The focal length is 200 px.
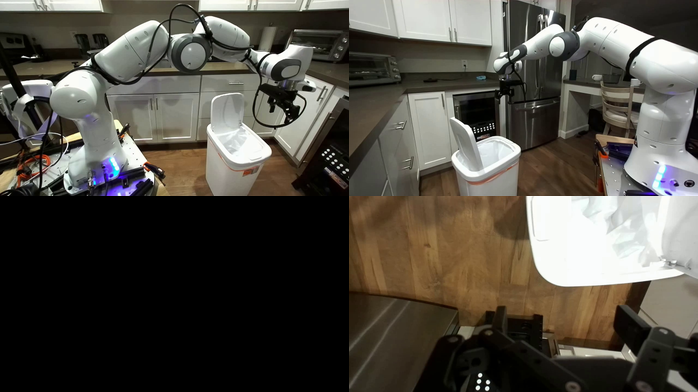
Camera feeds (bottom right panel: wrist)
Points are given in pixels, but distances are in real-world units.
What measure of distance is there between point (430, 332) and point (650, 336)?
975 mm

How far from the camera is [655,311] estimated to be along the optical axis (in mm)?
1036

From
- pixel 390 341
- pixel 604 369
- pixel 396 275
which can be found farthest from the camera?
pixel 396 275

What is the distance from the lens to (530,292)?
3.656 feet

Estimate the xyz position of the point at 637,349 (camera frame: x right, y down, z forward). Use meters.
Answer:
(0.074, 0.036, 0.131)

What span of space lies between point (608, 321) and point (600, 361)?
1.226 metres

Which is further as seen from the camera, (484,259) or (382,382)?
(484,259)

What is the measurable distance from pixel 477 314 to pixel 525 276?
0.372 metres

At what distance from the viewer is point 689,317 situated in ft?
2.778

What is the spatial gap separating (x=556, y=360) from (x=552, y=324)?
3.742ft

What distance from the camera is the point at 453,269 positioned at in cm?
104.8

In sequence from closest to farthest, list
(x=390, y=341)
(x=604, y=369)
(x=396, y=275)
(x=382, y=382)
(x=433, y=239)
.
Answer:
1. (x=604, y=369)
2. (x=382, y=382)
3. (x=390, y=341)
4. (x=433, y=239)
5. (x=396, y=275)

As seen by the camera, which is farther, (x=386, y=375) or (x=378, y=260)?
(x=378, y=260)

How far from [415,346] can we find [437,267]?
41.1cm

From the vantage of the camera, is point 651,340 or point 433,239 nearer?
point 651,340

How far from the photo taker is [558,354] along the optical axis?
111.5 cm

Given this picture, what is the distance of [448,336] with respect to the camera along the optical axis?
106 millimetres

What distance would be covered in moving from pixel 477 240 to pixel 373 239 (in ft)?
1.650

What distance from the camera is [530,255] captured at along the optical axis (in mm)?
1020

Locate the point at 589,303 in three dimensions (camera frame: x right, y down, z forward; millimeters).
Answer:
(372, 52, 1155)

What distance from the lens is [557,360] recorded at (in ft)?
0.312

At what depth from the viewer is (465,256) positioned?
3.339ft

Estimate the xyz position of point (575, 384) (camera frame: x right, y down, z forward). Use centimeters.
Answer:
(1.8, 3.2, 7.1)
